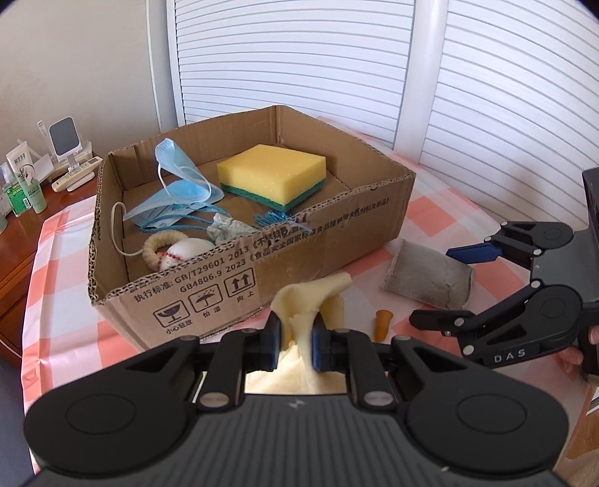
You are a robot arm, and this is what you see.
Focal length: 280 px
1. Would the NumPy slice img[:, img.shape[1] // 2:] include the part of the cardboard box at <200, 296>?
No
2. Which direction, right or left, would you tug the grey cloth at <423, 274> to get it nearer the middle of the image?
Left
